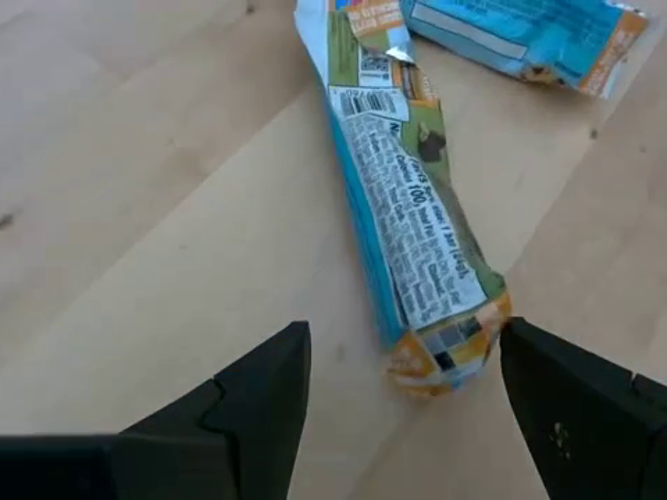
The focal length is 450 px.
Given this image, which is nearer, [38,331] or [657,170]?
[38,331]

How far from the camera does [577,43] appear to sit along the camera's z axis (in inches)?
5.94

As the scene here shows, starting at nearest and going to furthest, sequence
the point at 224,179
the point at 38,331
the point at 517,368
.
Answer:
1. the point at 517,368
2. the point at 38,331
3. the point at 224,179

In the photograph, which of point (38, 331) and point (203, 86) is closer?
point (38, 331)

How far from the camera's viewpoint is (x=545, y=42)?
15.4 centimetres

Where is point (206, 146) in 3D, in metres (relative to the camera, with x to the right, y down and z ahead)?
(-0.042, -0.034, 0.152)

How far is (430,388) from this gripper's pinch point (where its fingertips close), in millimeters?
16

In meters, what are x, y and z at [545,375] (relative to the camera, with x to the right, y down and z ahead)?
(0.040, 0.024, 0.082)

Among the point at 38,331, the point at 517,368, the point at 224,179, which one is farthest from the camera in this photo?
the point at 224,179

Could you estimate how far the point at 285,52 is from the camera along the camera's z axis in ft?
0.56

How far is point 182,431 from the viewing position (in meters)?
0.06

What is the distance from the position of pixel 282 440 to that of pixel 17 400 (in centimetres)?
8.0

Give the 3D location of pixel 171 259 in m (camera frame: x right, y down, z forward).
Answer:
(-0.048, 0.003, 0.136)

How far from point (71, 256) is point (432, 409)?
11.2 cm

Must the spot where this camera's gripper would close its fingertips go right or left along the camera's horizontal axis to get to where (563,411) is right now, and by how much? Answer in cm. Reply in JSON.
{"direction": "right", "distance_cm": 2.4}

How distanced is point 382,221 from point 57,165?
0.339ft

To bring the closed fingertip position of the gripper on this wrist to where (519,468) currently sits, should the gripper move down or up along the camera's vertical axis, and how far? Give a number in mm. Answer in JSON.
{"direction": "down", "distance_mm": 40}

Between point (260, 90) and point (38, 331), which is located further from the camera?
point (260, 90)

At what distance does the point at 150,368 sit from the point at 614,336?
13.9 cm

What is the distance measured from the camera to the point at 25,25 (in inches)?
6.49

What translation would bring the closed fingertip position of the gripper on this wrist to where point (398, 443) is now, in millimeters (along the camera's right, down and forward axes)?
(1, 32, 12)

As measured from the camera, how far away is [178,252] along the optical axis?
0.14m

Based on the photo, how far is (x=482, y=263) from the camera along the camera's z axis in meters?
0.12

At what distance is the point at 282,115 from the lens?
0.16 m

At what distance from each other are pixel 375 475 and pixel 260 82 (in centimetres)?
13.4

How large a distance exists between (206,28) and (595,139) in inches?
6.03

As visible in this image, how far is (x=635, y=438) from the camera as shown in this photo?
0.06 metres
